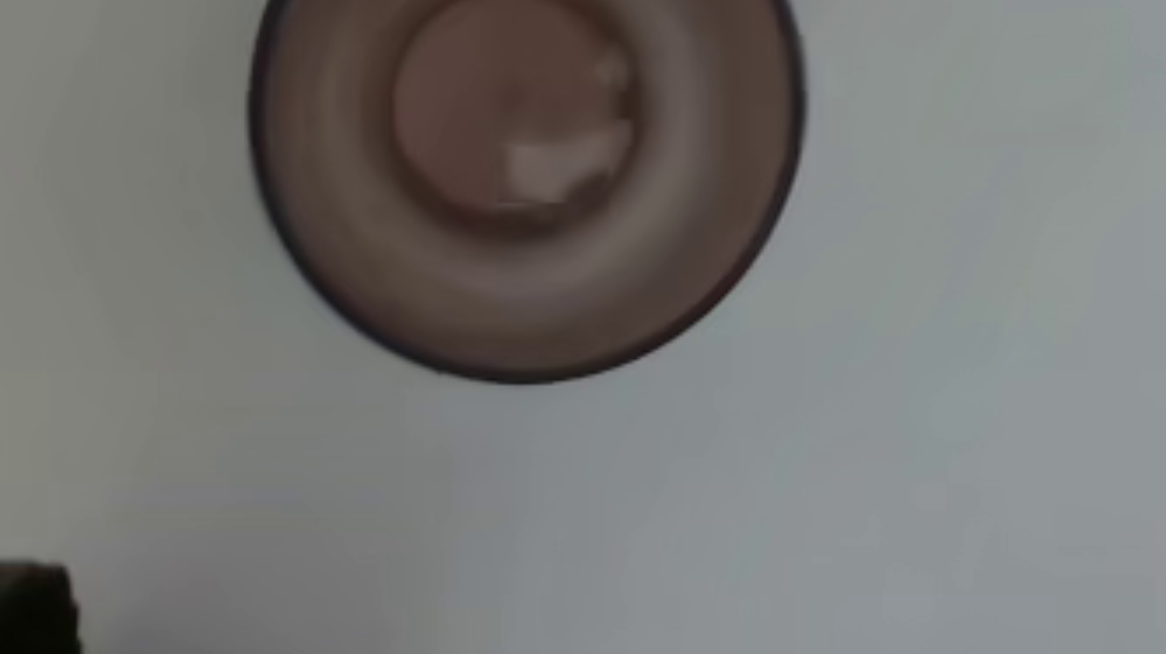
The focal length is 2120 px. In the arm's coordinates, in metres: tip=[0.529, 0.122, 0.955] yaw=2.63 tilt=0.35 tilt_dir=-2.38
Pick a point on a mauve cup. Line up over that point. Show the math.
Mauve cup: at (526, 64)
Where the gripper would land: (490, 199)
Offset right in the image ≈ 0.006 m
Offset up in the image ≈ 0.023 m
Image right, in the arm's axes = (cos(yaw), sin(yaw)) = (cos(2.63), sin(2.63)) = (-0.872, 0.490)
Image up, in the arm's axes = (-sin(yaw), cos(yaw)) = (-0.490, -0.872)
Move = offset right · image right + offset up · image up = 0.006 · (-0.872, 0.490) + 0.023 · (-0.490, -0.872) = (-0.017, -0.017) m
Target = tip + move = (0.529, 0.122) + (-0.017, -0.017) = (0.512, 0.105) m
Distance to move = √((-0.017)² + (-0.017)²) = 0.024 m
Lined up before the move (within 0.02 m)? 0.024 ≥ 0.02, so no
